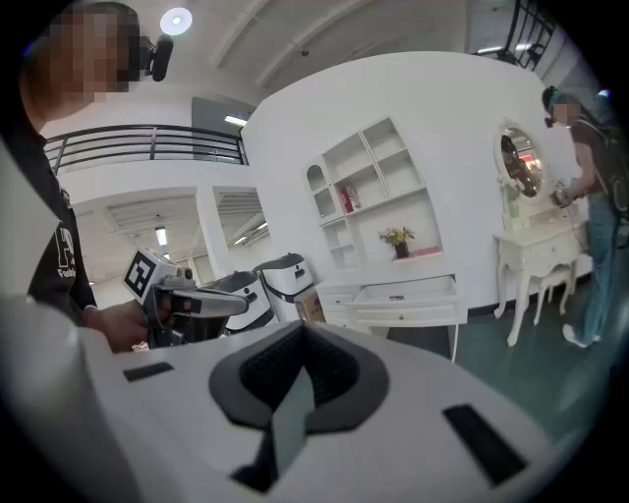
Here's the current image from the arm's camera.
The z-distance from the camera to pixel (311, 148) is 154.8 centimetres.
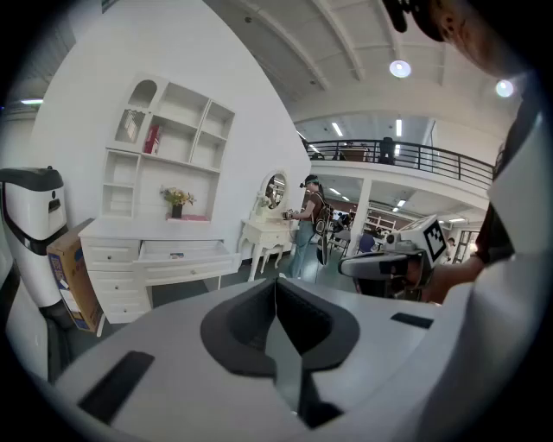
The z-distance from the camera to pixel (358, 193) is 470.4 centimetres.
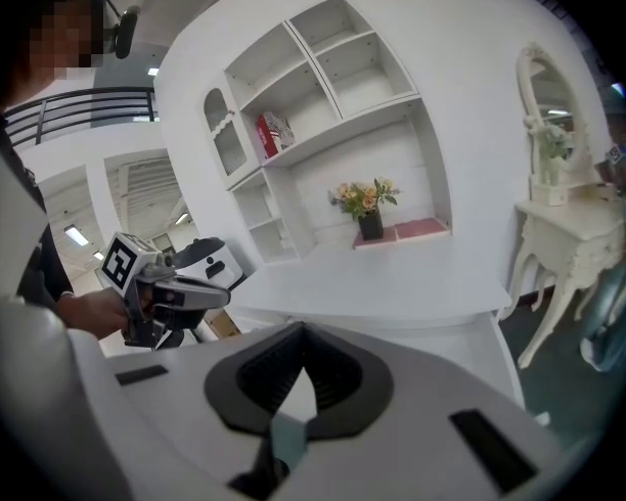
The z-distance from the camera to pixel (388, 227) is 74.9 centimetres.
